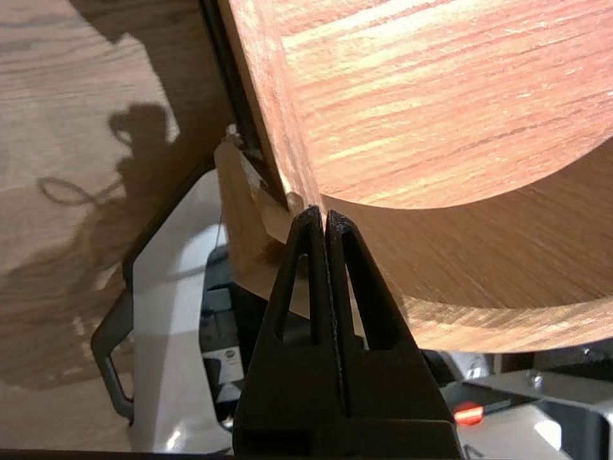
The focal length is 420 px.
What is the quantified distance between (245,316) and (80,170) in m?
0.353

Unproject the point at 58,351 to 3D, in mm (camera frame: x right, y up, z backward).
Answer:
(-465, -228, -753)

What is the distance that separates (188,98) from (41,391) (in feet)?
2.063

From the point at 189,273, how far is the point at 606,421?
409mm

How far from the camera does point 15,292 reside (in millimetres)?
693

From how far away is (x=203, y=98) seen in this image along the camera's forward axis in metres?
0.648

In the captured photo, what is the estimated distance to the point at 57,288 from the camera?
707 mm

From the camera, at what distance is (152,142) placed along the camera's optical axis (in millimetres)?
653

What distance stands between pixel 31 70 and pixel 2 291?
37.4 centimetres

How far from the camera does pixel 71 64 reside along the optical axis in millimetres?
585

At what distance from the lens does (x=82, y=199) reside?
0.660 metres

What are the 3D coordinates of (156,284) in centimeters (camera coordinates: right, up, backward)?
(-18.2, -6.6, -49.5)

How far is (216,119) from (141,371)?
1.289 feet

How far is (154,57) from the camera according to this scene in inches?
23.97

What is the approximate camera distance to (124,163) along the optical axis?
0.654 meters

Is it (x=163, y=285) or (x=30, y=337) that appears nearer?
(x=163, y=285)

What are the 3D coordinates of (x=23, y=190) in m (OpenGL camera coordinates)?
(-0.445, 0.063, -0.633)

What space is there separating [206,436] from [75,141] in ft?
1.587

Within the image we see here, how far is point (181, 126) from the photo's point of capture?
2.148ft

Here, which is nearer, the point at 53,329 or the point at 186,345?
the point at 186,345
